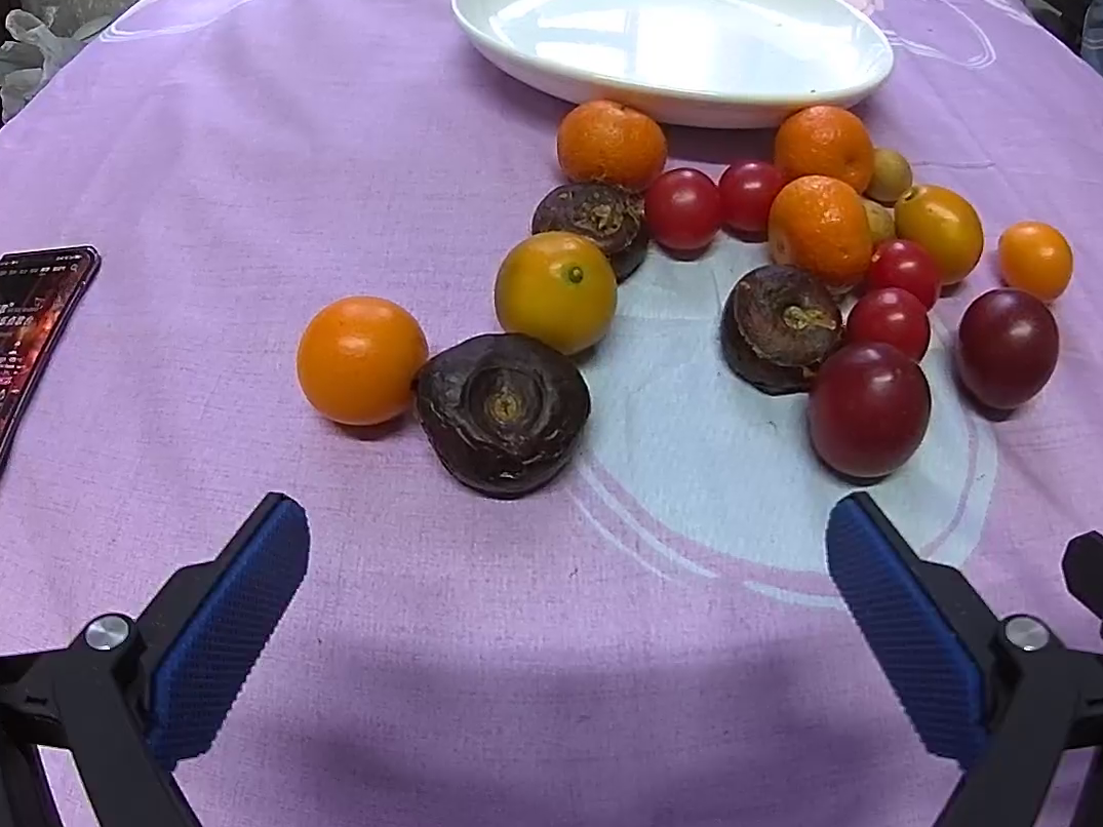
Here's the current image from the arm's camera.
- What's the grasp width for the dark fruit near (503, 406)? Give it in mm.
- 44 millimetres.
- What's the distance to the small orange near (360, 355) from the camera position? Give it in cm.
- 16.5 centimetres.
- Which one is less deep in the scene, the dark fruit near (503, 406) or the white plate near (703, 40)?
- The dark fruit.
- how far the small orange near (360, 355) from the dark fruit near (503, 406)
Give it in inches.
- 1.6 inches.
